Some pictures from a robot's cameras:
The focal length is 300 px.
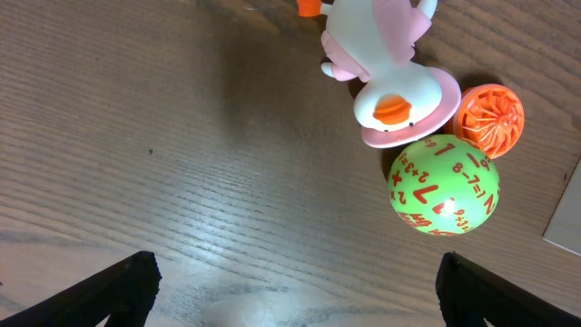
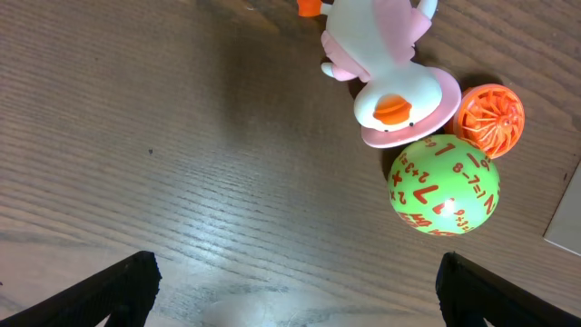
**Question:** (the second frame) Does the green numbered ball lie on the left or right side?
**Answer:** right

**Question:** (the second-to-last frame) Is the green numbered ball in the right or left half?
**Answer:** right

